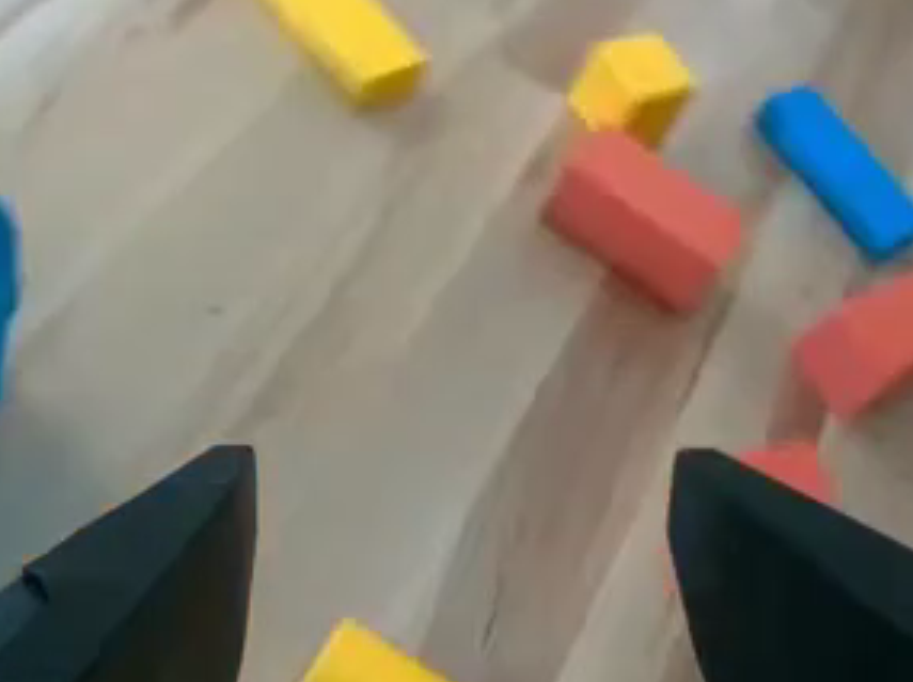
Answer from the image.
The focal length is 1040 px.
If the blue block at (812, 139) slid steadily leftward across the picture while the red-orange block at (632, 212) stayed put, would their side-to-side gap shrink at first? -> Yes.
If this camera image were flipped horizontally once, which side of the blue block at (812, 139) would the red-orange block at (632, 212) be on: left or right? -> Right.
